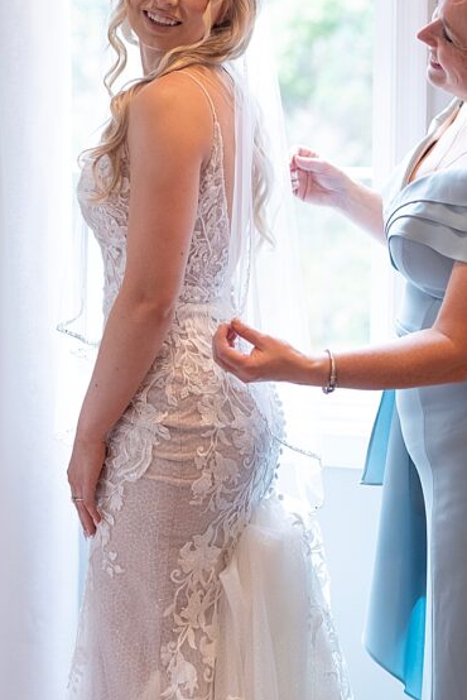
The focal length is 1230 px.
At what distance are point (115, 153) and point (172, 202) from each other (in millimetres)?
160

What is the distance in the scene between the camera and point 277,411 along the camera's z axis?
2.01m

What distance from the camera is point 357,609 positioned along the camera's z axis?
254 cm

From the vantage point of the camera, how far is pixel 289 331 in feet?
6.71

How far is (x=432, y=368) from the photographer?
1751 mm

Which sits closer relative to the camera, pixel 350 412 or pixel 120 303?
pixel 120 303

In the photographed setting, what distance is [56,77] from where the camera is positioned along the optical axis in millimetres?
2442

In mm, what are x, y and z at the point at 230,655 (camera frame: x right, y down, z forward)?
(-5, 453, 1878)

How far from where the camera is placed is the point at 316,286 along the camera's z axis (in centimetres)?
266

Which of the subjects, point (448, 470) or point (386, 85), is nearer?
point (448, 470)

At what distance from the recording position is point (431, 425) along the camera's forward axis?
1.90m

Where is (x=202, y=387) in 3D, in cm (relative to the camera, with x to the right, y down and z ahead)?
(-5, 6, 189)

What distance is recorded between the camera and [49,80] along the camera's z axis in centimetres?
243

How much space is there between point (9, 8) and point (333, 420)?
1.06 metres

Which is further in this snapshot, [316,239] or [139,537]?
[316,239]

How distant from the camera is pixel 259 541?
75.7 inches

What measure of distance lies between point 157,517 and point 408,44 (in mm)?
1048

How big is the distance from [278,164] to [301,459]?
1.66ft

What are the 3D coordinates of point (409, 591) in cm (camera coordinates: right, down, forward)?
(29, 40, 210)

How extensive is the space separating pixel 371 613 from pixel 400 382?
0.54 metres

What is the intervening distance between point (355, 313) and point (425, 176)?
0.80 meters
